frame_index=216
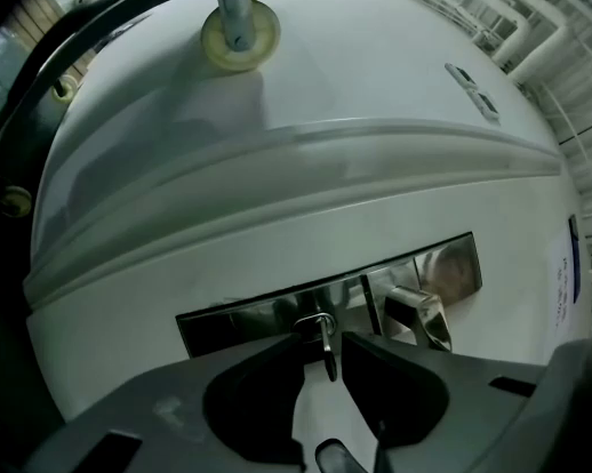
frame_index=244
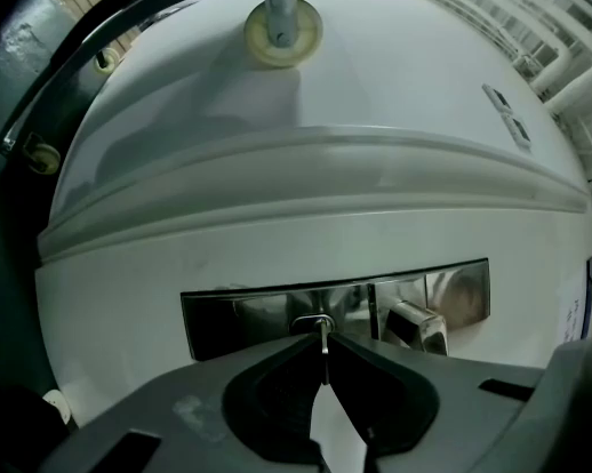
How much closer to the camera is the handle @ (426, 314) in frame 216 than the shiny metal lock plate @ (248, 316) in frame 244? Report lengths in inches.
2.1 inches
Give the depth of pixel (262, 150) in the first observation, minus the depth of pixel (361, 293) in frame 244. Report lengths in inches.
2.2 inches
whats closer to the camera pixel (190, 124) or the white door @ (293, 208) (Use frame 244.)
The white door @ (293, 208)
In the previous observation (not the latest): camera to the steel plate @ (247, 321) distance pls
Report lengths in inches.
5.2 inches
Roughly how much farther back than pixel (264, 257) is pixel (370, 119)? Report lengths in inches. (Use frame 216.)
1.4 inches
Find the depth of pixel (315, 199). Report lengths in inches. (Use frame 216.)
6.5 inches
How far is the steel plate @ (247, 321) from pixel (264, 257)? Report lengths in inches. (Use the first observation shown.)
2.2 inches
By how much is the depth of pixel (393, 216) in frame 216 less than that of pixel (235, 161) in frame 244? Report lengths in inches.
1.5 inches
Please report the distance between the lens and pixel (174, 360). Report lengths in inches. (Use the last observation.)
5.6 inches
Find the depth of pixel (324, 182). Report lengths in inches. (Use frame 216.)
6.7 inches
